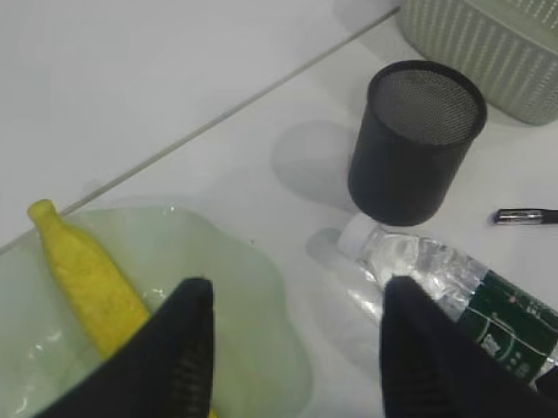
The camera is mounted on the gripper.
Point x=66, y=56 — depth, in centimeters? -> 55.4
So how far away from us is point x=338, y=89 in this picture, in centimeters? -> 55.2
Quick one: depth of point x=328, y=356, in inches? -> 16.4
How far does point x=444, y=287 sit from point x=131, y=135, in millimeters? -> 283
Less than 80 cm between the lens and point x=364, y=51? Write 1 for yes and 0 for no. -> 1
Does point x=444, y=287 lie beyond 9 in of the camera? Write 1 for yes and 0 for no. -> 1
